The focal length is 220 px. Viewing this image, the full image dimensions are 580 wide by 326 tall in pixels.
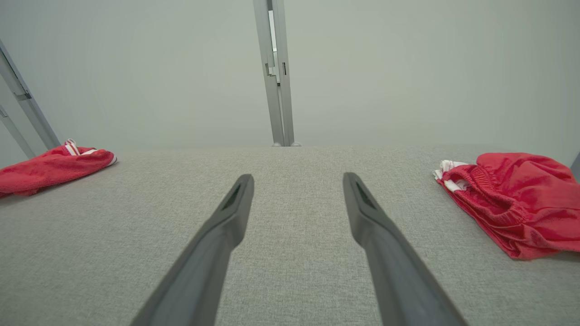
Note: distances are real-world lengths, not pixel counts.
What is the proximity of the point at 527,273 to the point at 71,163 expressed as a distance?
667 mm

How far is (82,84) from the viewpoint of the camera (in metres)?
0.787

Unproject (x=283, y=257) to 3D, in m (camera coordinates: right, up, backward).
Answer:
(-0.007, -0.099, -0.230)

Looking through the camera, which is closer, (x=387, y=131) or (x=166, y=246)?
(x=166, y=246)

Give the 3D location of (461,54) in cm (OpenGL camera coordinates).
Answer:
(46.2, 29.1, -58.6)

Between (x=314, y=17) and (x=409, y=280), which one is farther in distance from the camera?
(x=314, y=17)

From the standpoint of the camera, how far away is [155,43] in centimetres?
68.1

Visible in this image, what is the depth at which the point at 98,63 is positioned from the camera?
2.417ft

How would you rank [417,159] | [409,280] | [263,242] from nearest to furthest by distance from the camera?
[409,280]
[263,242]
[417,159]

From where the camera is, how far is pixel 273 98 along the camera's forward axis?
722 millimetres

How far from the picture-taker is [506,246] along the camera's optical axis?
0.214 m

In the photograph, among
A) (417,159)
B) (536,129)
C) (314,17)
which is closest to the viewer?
(417,159)

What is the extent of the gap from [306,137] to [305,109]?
0.319 feet

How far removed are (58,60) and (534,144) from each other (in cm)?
162.2

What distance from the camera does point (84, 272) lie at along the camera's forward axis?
23.4 centimetres

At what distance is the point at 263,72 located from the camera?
2.239 feet

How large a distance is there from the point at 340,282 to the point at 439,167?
26.7 cm

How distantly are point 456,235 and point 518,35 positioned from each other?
2.143ft

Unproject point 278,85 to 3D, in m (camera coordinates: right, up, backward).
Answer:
(-0.036, 0.243, -0.707)

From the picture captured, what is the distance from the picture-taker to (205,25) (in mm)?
638

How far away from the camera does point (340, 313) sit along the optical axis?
184mm

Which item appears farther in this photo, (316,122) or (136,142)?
(136,142)

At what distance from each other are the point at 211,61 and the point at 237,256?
641mm
